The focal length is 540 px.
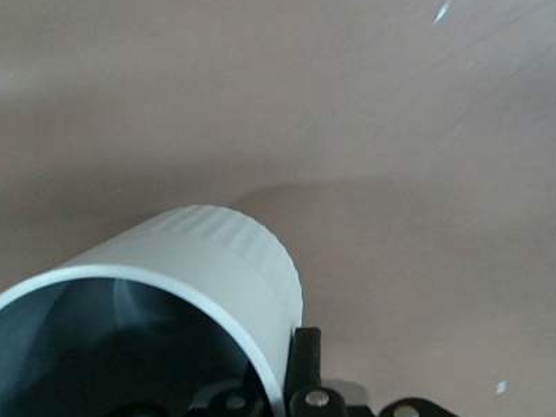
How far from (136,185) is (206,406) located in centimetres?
15.6

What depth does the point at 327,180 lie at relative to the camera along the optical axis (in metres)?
0.249

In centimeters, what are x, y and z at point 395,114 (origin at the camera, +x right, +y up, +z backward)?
(5.3, 4.3, -23.9)

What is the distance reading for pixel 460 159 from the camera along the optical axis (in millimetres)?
239

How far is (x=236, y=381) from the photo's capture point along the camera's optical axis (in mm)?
215

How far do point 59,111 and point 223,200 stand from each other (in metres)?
0.087

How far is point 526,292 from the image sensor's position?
24.9 cm

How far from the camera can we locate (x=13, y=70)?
25.6 cm

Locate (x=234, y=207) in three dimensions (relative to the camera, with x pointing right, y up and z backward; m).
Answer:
(-0.020, 0.001, -0.257)

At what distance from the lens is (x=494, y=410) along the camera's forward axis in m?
0.264

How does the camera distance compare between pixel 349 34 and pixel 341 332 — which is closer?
pixel 349 34

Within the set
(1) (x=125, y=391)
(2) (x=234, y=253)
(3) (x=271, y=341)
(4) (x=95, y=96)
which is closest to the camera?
(3) (x=271, y=341)

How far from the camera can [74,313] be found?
193 mm

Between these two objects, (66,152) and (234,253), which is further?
(66,152)

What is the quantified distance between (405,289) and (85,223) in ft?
0.512

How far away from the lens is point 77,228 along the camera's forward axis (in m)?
0.269

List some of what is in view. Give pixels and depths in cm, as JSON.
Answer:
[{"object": "cup", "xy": [211, 270], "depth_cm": 14.5}]

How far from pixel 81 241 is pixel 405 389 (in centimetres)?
17.3
